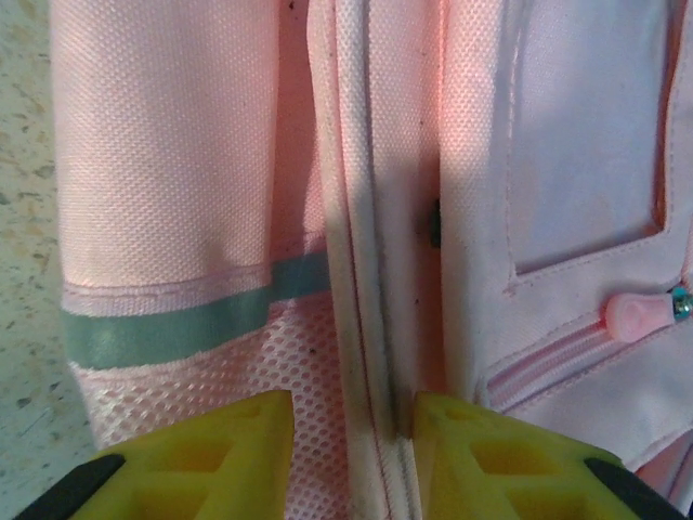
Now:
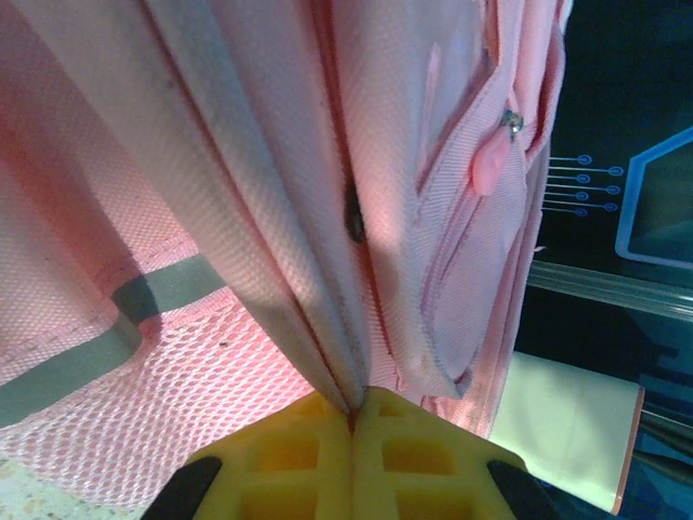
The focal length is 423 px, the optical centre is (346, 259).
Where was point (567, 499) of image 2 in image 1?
out of view
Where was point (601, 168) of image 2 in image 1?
out of view
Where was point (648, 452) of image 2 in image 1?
out of view
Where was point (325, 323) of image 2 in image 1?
moved
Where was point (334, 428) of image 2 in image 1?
on the gripper
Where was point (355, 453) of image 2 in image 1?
on the gripper
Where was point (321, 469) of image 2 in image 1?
on the gripper
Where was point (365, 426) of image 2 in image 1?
on the gripper
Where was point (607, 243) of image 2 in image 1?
out of view
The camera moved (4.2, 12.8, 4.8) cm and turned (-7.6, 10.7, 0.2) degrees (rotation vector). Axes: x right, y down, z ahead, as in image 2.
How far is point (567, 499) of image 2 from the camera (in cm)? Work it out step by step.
Same point in image 1: out of view, so can't triangulate
Depth ≈ 60.1 cm
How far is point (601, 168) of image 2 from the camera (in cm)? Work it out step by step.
Same point in image 1: out of view, so can't triangulate
Depth ≈ 57.3 cm
